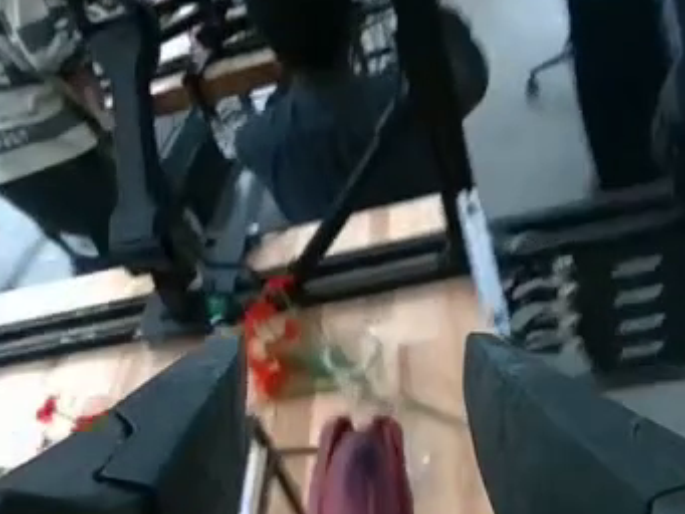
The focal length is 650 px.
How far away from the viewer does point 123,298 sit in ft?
2.997

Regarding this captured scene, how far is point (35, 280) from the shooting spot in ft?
9.275

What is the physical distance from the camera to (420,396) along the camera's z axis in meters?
0.632

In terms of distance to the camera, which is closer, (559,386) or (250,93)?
(559,386)

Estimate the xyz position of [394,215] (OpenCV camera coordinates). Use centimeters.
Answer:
(6.9, -5.5, 87.9)

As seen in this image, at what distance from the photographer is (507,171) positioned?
2.406 m

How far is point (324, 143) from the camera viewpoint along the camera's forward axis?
126.7 centimetres

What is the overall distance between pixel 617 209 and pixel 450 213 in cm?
20.0

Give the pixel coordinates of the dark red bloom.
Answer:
[364,484]

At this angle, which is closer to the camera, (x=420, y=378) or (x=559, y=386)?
(x=559, y=386)

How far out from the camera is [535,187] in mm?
2279

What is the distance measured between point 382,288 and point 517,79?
8.059 feet

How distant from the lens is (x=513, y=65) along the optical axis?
3.081 m

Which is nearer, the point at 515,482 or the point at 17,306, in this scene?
the point at 515,482

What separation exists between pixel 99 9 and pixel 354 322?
47.8cm

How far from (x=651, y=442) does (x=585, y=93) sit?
1697mm

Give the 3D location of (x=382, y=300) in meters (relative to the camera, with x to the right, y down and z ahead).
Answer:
(0.046, 0.050, 0.765)

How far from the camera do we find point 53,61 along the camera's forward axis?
4.454ft
